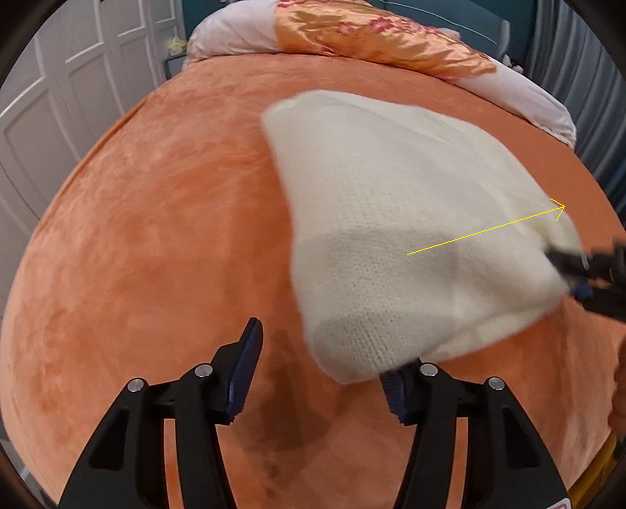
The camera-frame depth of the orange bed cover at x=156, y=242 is six inches.
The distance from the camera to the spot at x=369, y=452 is four inches.
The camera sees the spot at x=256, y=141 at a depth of nine inches.
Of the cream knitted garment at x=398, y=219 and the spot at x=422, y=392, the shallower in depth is the spot at x=422, y=392.
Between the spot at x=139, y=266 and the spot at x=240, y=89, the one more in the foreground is the spot at x=139, y=266.
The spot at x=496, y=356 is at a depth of five inches.
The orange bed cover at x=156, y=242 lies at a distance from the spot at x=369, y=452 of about eight inches.
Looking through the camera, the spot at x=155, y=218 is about seven inches away.
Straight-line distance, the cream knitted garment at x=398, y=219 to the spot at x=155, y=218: seven inches.
